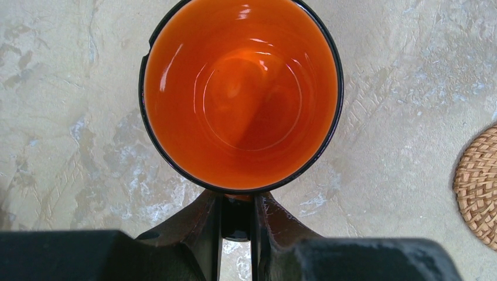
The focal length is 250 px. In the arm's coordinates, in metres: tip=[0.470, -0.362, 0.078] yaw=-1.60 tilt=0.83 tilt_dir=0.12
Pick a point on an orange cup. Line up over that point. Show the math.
Orange cup: pixel (242, 76)
Going straight down, the gripper lands at: (253, 173)
Gap right in the picture ≈ 0.001 m
Gap up in the picture ≈ 0.065 m
Picture right, in the arm's axes = (cos(yaw), sin(yaw)) = (cos(-1.60), sin(-1.60)) = (-0.029, -1.000)
Picture up, in the arm's axes = (-sin(yaw), cos(yaw)) = (1.000, -0.029)
Move = gap right × picture right + gap up × picture up = 0.001 × (-0.029, -1.000) + 0.065 × (1.000, -0.029) = (0.065, -0.003) m
New position = tip + move = (0.470, -0.362) + (0.065, -0.003) = (0.535, -0.365) m
Length of the move = √(0.065² + (-0.003)²) = 0.065 m
Lined up already (within 0.02 m)? 0.065 ≥ 0.02, so no
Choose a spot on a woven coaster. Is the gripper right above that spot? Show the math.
Woven coaster: pixel (475, 182)
Going straight down, the gripper lands at: (253, 173)
Gap right in the picture ≈ 0.160 m
Gap up in the picture ≈ -0.003 m
Picture right, in the arm's axes = (cos(yaw), sin(yaw)) = (cos(-1.60), sin(-1.60)) = (-0.029, -1.000)
Picture up, in the arm's axes = (-sin(yaw), cos(yaw)) = (1.000, -0.029)
Move = gap right × picture right + gap up × picture up = 0.160 × (-0.029, -1.000) + (-0.003) × (1.000, -0.029) = (-0.008, -0.160) m
New position = tip + move = (0.470, -0.362) + (-0.008, -0.160) = (0.462, -0.522) m
Length of the move = √((-0.008)² + (-0.160)²) = 0.160 m
Lined up (within 0.02 m)? 0.160 ≥ 0.02, so no
